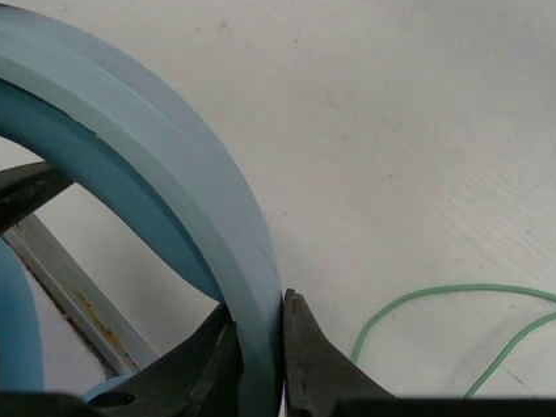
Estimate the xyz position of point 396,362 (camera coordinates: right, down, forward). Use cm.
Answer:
(7.2, 9.4, 30.5)

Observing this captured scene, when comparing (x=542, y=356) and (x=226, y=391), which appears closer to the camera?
(x=226, y=391)

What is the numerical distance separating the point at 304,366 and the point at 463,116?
10.42 inches

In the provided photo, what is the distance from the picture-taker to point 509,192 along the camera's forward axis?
30.0 centimetres

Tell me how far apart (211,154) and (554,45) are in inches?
10.51

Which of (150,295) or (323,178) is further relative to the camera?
(150,295)

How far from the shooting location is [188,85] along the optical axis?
1.242 feet

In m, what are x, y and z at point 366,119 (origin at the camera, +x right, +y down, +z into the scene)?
(0.057, -0.056, 0.333)

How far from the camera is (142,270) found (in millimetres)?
369

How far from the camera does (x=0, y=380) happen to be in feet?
0.580

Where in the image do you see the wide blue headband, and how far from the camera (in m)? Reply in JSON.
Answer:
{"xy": [131, 119], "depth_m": 0.109}

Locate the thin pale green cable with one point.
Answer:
[523, 331]

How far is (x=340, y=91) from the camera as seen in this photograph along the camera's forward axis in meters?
0.342

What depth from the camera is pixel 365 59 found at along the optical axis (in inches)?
13.37

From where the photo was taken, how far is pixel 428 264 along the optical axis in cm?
30.8

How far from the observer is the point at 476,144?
31.0 cm

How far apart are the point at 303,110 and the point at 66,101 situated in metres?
0.253

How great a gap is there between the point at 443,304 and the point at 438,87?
0.440 ft
